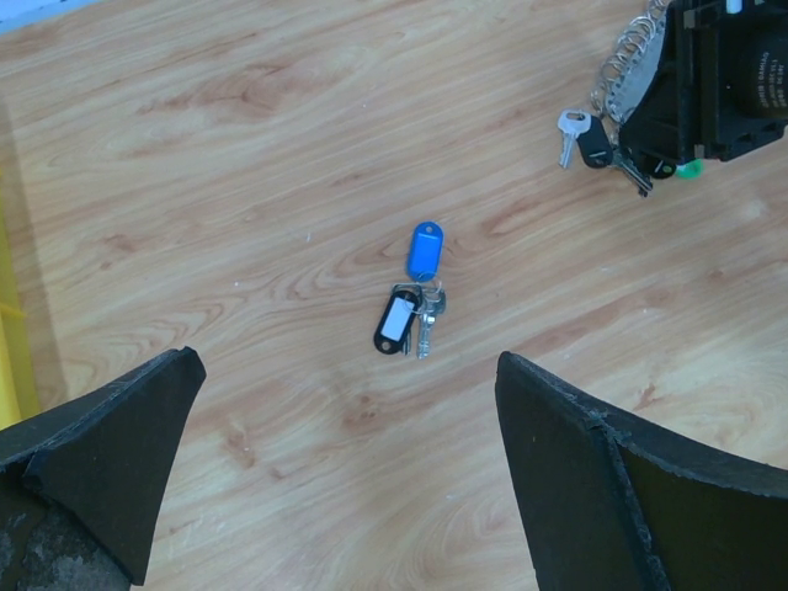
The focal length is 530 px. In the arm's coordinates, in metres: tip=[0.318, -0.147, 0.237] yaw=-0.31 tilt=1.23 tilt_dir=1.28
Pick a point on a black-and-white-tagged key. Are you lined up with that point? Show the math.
Black-and-white-tagged key: pixel (573, 122)
Spot straight below the gripper: (356, 437)
Error right in the image ≈ 0.174 m
Error up in the image ≈ 0.246 m
Image right, in the arm's axes = (cos(yaw), sin(yaw)) = (cos(-0.31), sin(-0.31)) = (0.952, -0.305)
Image up, in the arm's axes = (-sin(yaw), cos(yaw)) = (0.305, 0.952)
Move = error right × image right + error up × image up = 0.174 × (0.952, -0.305) + 0.246 × (0.305, 0.952) = (0.241, 0.181) m
Goal = tip + move = (0.318, -0.147) + (0.241, 0.181) = (0.559, 0.034) m
Length of the move = √(0.241² + 0.181²) = 0.301 m
Lined up (within 0.02 m)? 0.301 ≥ 0.02, so no
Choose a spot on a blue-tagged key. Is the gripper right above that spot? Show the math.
Blue-tagged key: pixel (429, 237)
Spot straight below the gripper: (356, 437)
Error right in the image ≈ 0.054 m
Error up in the image ≈ 0.145 m
Image right, in the arm's axes = (cos(yaw), sin(yaw)) = (cos(-0.31), sin(-0.31)) = (0.952, -0.305)
Image up, in the arm's axes = (-sin(yaw), cos(yaw)) = (0.305, 0.952)
Move = error right × image right + error up × image up = 0.054 × (0.952, -0.305) + 0.145 × (0.305, 0.952) = (0.096, 0.122) m
Goal = tip + move = (0.318, -0.147) + (0.096, 0.122) = (0.414, -0.025) m
Length of the move = √(0.096² + 0.122²) = 0.155 m
Lined up (within 0.02 m)? 0.155 ≥ 0.02, so no
